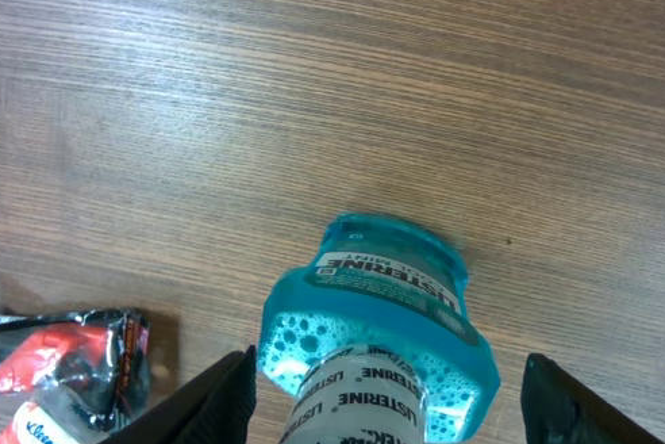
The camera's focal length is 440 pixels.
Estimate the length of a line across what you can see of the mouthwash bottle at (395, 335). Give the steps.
Real size ≈ 6.7 cm
Edges: (261, 335), (480, 335)
Size in pixels = 480 − 261 = 219 px
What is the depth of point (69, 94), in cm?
25.1
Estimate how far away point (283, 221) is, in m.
0.255
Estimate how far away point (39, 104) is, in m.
0.254
